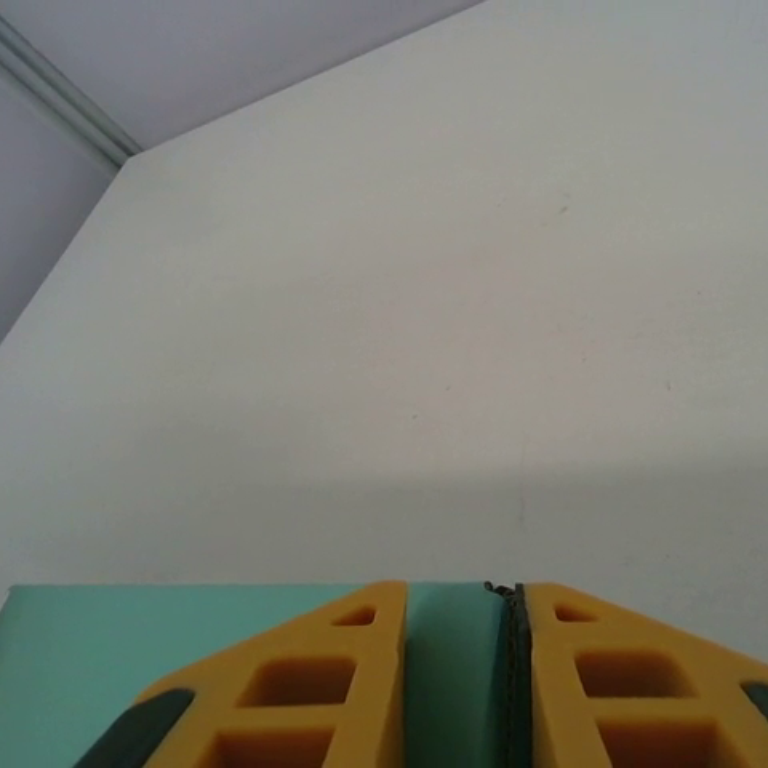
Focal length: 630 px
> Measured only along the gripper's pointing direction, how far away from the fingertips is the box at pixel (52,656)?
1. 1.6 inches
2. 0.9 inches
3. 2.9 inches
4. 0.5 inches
2
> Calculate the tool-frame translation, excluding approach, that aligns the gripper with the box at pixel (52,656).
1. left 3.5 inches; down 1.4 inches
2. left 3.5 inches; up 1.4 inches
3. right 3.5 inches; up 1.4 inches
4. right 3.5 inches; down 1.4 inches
1
